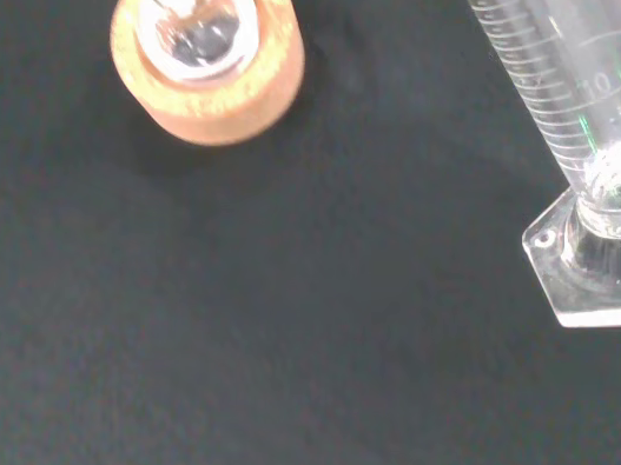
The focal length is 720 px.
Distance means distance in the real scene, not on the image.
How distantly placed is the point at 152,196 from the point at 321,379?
111 millimetres

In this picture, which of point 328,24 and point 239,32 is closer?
point 239,32

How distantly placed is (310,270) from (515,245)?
85mm

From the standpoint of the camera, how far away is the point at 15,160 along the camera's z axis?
0.335 meters

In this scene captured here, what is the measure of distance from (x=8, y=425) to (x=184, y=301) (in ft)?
0.293

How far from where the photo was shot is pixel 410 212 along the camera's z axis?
30.6cm

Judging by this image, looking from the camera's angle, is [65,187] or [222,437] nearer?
[222,437]

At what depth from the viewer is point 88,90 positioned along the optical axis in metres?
0.339

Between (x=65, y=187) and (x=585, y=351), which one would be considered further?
(x=65, y=187)

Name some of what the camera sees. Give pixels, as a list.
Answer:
- cylinder (569,90)

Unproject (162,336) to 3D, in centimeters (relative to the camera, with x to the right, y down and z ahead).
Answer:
(-6.3, 4.4, 30.6)

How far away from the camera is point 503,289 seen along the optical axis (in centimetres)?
29.4

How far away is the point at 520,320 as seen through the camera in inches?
11.41

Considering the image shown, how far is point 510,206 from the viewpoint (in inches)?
11.88

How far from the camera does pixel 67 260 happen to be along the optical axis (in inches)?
12.58

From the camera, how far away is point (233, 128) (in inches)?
12.28

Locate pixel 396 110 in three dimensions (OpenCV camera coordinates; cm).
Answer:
(3.8, -5.4, 31.8)

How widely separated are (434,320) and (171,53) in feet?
0.507
